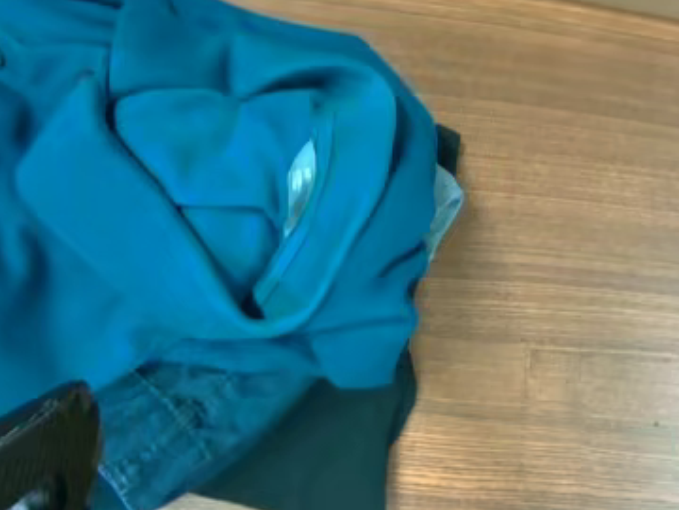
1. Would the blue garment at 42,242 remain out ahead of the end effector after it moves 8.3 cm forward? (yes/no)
yes
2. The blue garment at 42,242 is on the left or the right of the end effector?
left
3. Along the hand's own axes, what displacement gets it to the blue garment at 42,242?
16.6 cm to the left; 7.2 cm down; 17.3 cm forward
